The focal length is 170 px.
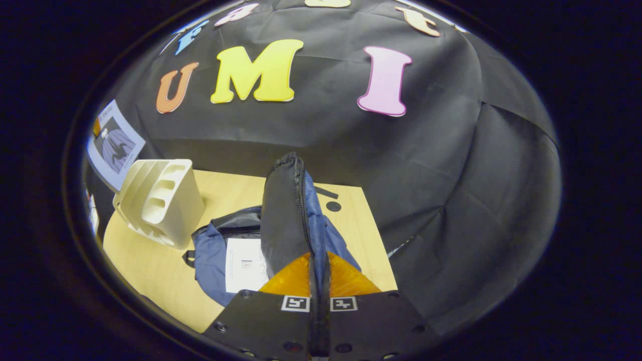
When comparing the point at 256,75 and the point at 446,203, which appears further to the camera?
the point at 446,203

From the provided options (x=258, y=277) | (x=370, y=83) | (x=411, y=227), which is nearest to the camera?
(x=258, y=277)

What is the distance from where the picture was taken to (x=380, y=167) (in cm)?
63.9

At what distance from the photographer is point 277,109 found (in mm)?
506

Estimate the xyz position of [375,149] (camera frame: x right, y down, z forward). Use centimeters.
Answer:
(22.3, -20.3, 58.4)

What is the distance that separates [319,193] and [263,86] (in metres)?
0.534

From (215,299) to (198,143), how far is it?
0.728 metres

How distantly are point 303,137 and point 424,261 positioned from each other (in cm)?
91.3

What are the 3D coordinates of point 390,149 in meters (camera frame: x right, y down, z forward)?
(0.282, -0.206, 0.570)

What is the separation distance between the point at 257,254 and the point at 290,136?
1.509 ft

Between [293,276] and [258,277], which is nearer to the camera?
[293,276]

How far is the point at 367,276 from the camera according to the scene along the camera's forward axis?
38.3 cm

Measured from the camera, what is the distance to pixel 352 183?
73.5 cm

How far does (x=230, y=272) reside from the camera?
0.320 metres

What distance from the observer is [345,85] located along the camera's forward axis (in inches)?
16.64

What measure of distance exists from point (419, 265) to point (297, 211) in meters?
0.926

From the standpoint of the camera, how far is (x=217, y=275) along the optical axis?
0.304 m

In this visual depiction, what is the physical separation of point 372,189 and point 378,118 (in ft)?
1.186

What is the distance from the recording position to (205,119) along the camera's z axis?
527 millimetres

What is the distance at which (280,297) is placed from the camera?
0.069 meters

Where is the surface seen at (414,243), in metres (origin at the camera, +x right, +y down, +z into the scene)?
(0.548, 0.304, 0.792)

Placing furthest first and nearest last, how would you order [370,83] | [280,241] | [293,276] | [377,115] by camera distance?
1. [377,115]
2. [370,83]
3. [280,241]
4. [293,276]

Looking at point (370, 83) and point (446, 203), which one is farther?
point (446, 203)
